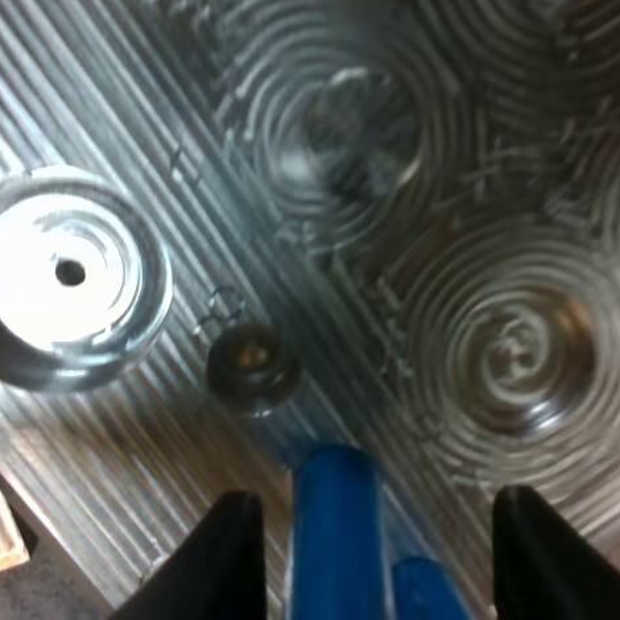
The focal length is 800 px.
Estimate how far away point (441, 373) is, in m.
0.163
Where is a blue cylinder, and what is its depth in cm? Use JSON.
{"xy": [339, 573], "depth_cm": 12.2}
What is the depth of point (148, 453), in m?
0.156
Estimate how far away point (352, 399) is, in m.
0.161
